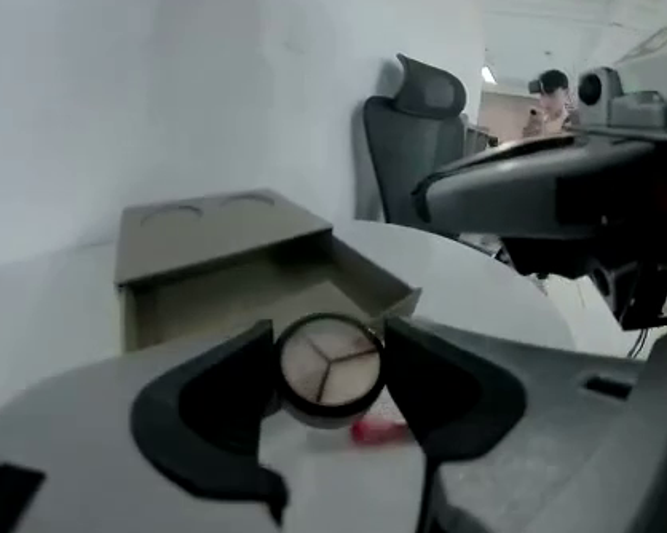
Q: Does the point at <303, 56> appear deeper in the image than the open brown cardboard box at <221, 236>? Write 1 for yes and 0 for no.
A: 1
